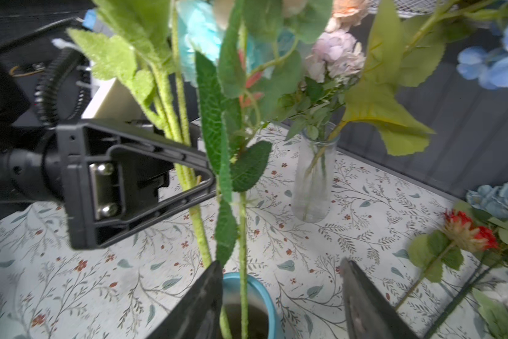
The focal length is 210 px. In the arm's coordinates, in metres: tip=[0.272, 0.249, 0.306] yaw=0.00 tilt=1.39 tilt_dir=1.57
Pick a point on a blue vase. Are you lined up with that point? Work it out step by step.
Blue vase: pixel (259, 297)
Going straight down, the gripper lands at: (278, 330)
Gap right in the image ≈ -0.015 m
Gap up in the image ≈ 0.021 m
Image right, in the arm's axes = (cos(yaw), sin(yaw)) = (cos(0.00), sin(0.00)) = (1.000, 0.000)
Image up, in the arm's axes = (-sin(yaw), cos(yaw)) = (0.000, 1.000)
Move = gap right * image right + gap up * image up = -0.015 * (1.000, 0.000) + 0.021 * (0.000, 1.000) = (-0.015, 0.021) m
Goal = tip + move = (0.272, 0.249) + (-0.015, 0.021) = (0.257, 0.270) m
Distance to move = sqrt((-0.015)^2 + 0.021^2) = 0.026 m
Lined up (within 0.02 m)? 0.026 >= 0.02, so no
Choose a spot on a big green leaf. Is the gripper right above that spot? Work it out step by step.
Big green leaf: pixel (255, 168)
Going straight down, the gripper lands at: (278, 330)
Gap right in the image ≈ -0.018 m
Gap up in the image ≈ 0.058 m
Image right, in the arm's axes = (cos(yaw), sin(yaw)) = (cos(0.00), sin(0.00)) = (1.000, 0.000)
Image up, in the arm's axes = (-sin(yaw), cos(yaw)) = (0.000, 1.000)
Move = gap right * image right + gap up * image up = -0.018 * (1.000, 0.000) + 0.058 * (0.000, 1.000) = (-0.018, 0.058) m
Goal = tip + move = (0.272, 0.249) + (-0.018, 0.058) = (0.254, 0.307) m
Distance to move = sqrt((-0.018)^2 + 0.058^2) = 0.061 m
Lined up (within 0.02 m)? 0.061 >= 0.02, so no
